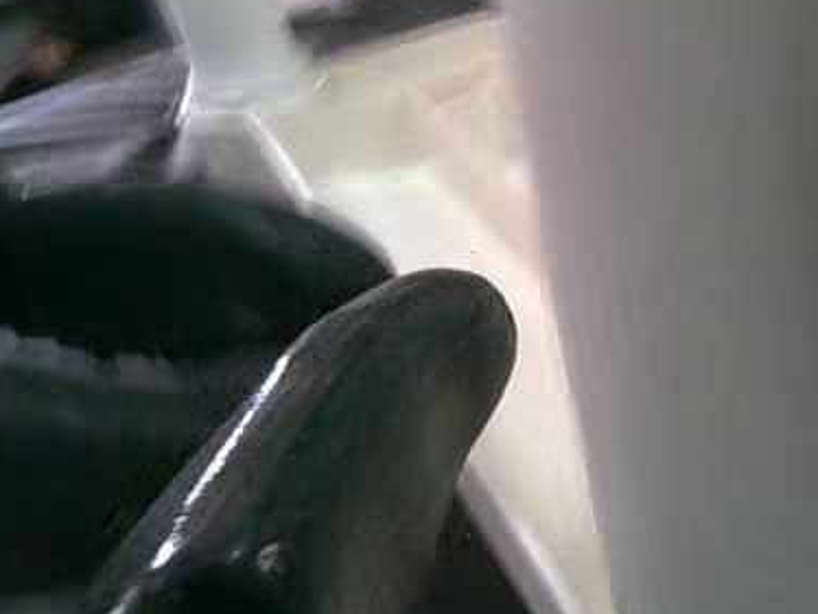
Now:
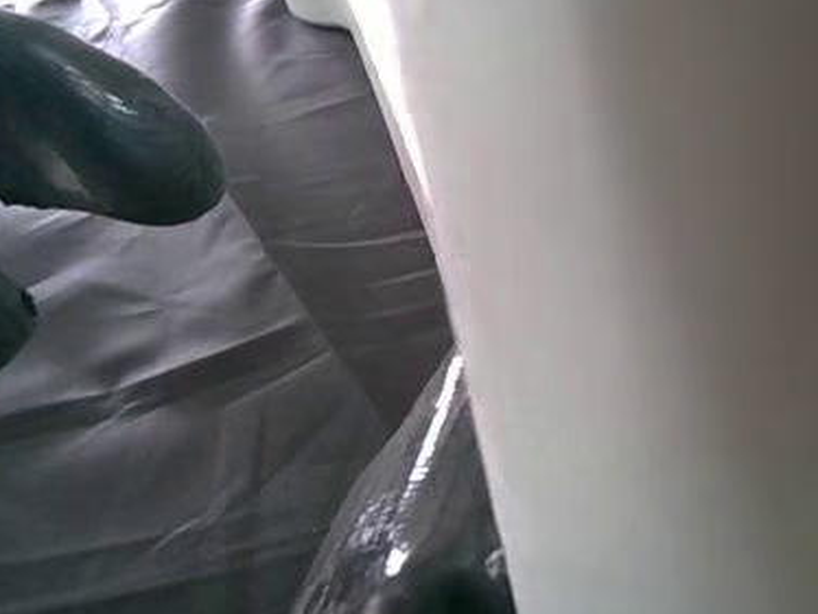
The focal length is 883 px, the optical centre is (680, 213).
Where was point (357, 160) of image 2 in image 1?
hidden
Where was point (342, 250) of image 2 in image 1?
hidden
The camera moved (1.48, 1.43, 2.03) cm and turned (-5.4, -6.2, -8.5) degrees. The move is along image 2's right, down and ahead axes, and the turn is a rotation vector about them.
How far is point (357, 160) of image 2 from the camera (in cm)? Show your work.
Same point in image 1: hidden, so can't triangulate
Depth by eye ≈ 25.0 cm
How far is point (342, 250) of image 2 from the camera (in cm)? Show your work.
Same point in image 1: hidden, so can't triangulate
Depth by eye ≈ 21.5 cm
